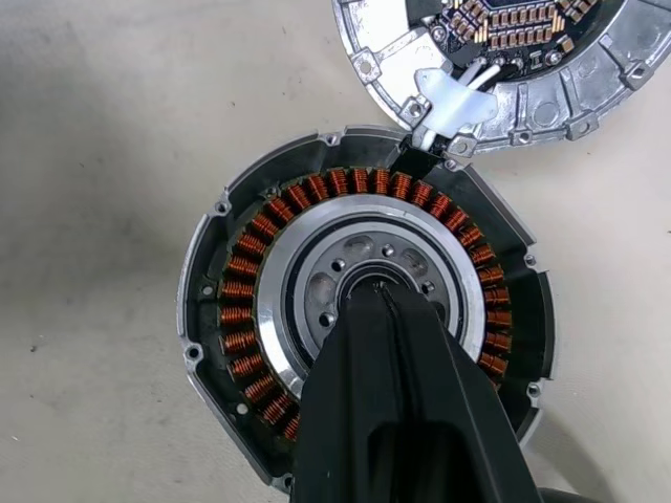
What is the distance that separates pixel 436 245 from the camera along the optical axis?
0.349 feet

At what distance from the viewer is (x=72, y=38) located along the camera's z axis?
12.5cm

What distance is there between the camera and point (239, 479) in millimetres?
105

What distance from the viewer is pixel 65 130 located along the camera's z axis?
11.8 centimetres

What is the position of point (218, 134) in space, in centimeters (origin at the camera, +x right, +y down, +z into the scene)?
(-3.5, -3.7, 12.7)

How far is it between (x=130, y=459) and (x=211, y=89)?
108 millimetres

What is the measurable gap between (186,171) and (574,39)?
111mm

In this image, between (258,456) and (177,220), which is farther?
(177,220)

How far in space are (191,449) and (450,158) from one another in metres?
0.101

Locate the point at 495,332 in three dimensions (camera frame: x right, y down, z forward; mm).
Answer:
(42, 20, 106)

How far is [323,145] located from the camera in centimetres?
10.4

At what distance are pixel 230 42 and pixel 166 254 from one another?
0.074 m

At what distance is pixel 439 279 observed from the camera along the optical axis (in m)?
0.105

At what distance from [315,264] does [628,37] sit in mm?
96

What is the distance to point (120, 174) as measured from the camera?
0.118 meters

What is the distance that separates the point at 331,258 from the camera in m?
0.101

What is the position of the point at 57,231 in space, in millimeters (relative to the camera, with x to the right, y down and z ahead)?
(-75, -6, 111)

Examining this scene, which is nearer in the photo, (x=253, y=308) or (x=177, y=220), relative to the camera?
(x=253, y=308)

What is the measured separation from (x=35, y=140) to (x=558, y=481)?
0.182 metres

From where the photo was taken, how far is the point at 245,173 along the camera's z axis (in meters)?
0.098
